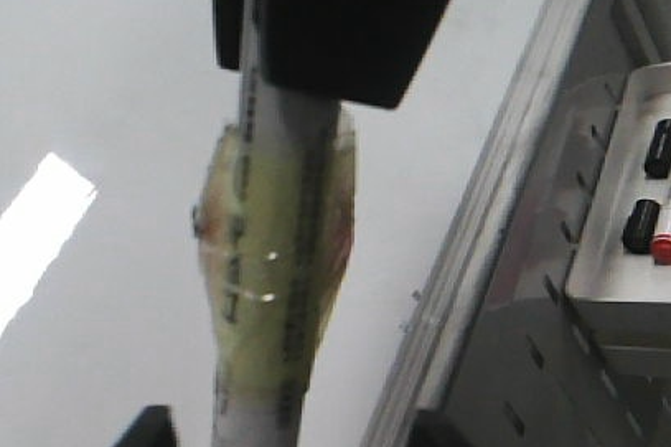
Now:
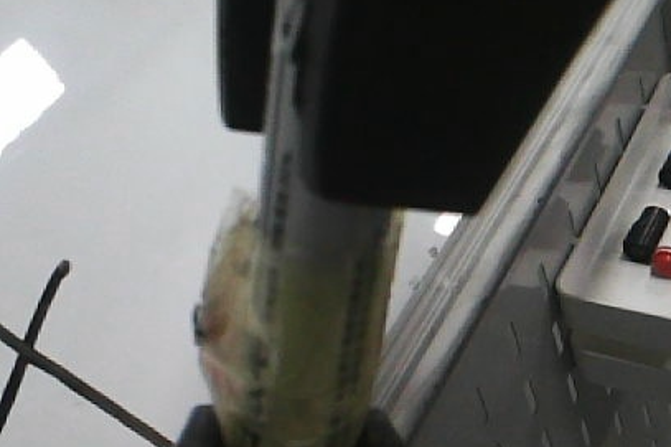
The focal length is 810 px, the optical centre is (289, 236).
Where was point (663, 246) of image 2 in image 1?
[658, 235]
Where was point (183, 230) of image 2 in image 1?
[199, 320]
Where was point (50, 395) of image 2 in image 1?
out of view
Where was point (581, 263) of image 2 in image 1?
[585, 265]
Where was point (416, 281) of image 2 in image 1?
[405, 324]
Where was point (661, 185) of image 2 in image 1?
[648, 177]
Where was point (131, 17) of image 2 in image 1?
[125, 151]
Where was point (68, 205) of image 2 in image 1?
[101, 320]
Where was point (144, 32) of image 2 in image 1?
[138, 161]
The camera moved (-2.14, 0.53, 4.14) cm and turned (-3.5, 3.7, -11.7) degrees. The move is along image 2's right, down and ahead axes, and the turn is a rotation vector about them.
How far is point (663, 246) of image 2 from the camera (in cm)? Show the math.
Same point in image 1: (658, 235)
Lens distortion: small
With the camera's turn undone = (658, 235) rotated by (3.5, -3.7, 11.7) degrees = (594, 254)
Shift in x = 594 - 663 = -69 px
Pixels from centre = 594 - 289 = 305 px
Depth = (focal length * move right - pixels from centre * move ahead) / shift = (810 * (-2.14) - 305 * 4.14) / (-69) = (-1733.4 - 1262.7) / (-69) = -2996.1 / (-69) = 43.4 cm
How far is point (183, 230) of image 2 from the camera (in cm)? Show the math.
Same point in image 1: (199, 320)
Lens distortion: small
With the camera's turn undone = (199, 320) rotated by (3.5, -3.7, 11.7) degrees = (136, 246)
Shift in x = 136 - 183 = -47 px
Pixels from centre = 136 - 289 = -153 px
Depth = (focal length * move right - pixels from centre * move ahead) / shift = (810 * (-2.14) - (-153) * 4.14) / (-47) = (-1733.4 - (-633.42)) / (-47) = -1099.98 / (-47) = 23.4 cm
